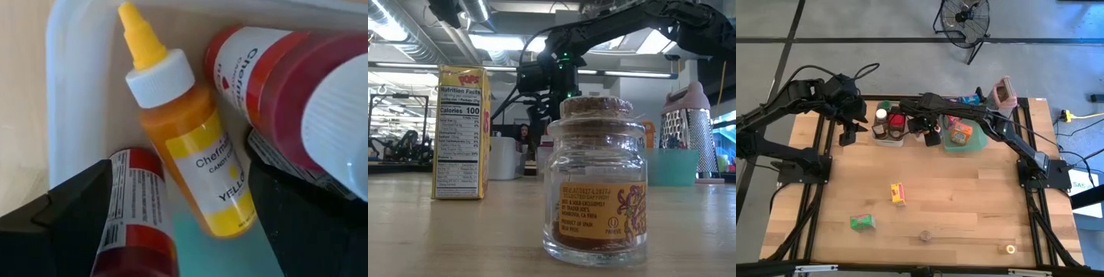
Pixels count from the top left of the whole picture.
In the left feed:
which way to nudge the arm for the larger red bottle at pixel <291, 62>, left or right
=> Confirmed: right.
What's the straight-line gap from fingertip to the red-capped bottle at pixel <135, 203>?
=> Estimated at 2cm.
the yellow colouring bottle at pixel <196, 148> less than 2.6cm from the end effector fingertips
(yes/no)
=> Yes
